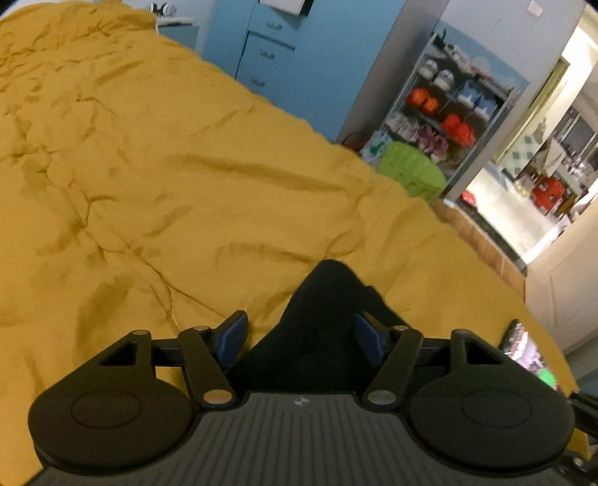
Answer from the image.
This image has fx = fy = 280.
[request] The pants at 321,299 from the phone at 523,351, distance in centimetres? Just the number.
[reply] 20.2
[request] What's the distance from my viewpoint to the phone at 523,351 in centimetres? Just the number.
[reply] 17.9
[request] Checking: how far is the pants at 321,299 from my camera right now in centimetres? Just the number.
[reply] 15.8
